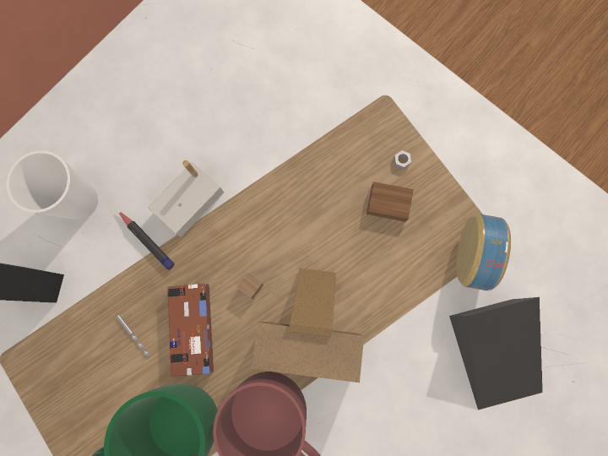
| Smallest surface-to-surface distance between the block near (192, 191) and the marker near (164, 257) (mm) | 25 |
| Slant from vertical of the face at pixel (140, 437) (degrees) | 5 |
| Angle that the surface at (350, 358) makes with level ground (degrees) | 0 |
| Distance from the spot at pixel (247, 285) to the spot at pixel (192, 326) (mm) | 78 |
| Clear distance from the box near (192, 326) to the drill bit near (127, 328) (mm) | 30 |
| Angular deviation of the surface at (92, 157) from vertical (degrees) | 90 |
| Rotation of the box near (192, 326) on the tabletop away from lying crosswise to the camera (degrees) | 85 |
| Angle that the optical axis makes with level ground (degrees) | 80 |
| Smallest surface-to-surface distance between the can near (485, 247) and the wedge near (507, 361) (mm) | 18 |
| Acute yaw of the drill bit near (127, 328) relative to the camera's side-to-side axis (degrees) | 50 |
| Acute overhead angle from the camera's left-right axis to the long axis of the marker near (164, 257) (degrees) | 45 |
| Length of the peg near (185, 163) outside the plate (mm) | 46 |
